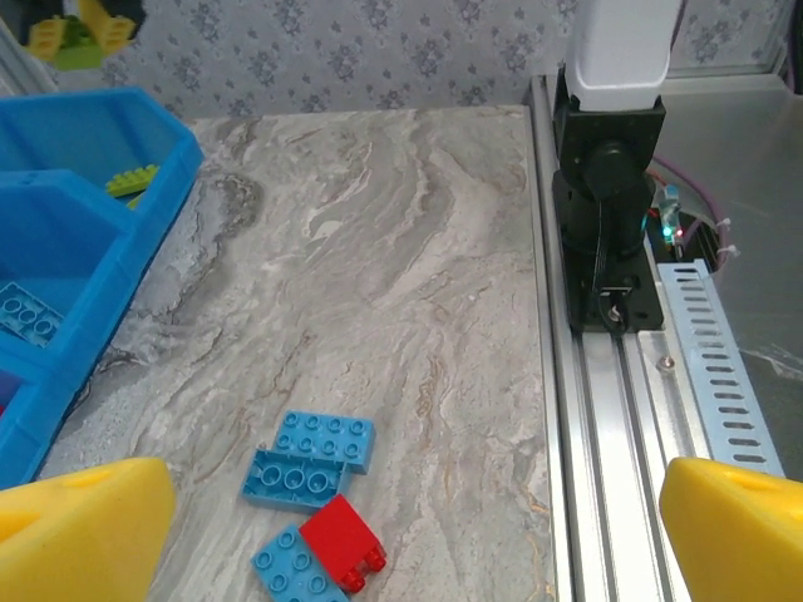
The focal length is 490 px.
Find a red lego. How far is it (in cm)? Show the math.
Pixel: (335, 533)
Edge pixels: (317, 512), (366, 574)
Span in the image = sqrt((366 - 317)**2 + (574 - 512)**2) = 79 px
Real span ~ 4.4 cm
Distance = focal length * real span / span in the image = 490 * 4.4 / 79 = 27.3 cm
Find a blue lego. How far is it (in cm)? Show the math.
Pixel: (310, 435)
Edge pixels: (281, 426), (372, 449)
Span in the image = sqrt((372 - 281)**2 + (449 - 426)**2) = 94 px
Real span ~ 6.7 cm
Distance = focal length * real span / span in the image = 490 * 6.7 / 94 = 34.9 cm
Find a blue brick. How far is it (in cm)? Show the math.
Pixel: (282, 482)
Edge pixels: (246, 475), (346, 491)
Span in the image = sqrt((346 - 246)**2 + (491 - 475)**2) = 101 px
Real span ~ 6.6 cm
Distance = focal length * real span / span in the image = 490 * 6.6 / 101 = 32.0 cm
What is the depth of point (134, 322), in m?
0.45
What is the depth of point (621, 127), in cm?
32.2
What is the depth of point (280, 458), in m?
0.33
